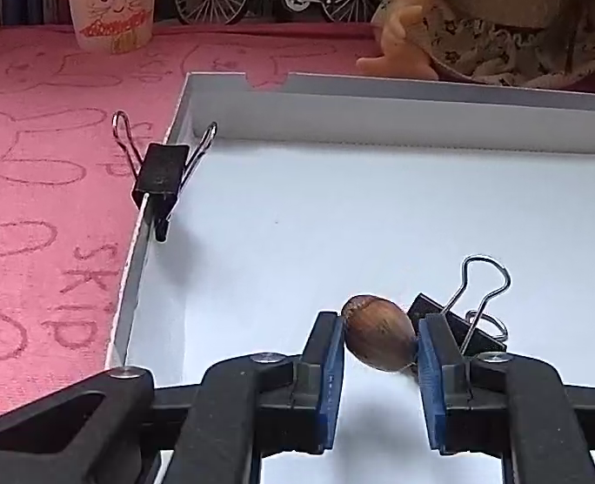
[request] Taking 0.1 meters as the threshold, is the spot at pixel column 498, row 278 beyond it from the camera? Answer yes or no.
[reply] Yes.
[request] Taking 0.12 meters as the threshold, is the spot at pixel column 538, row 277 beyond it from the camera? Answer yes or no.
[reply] Yes.
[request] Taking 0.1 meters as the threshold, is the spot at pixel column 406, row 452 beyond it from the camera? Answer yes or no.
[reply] Yes.
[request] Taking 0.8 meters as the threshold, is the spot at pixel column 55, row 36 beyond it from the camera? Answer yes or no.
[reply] No.
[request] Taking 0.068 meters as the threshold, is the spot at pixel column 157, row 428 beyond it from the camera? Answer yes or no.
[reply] Yes.
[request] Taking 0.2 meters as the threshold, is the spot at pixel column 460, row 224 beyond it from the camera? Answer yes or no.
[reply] Yes.
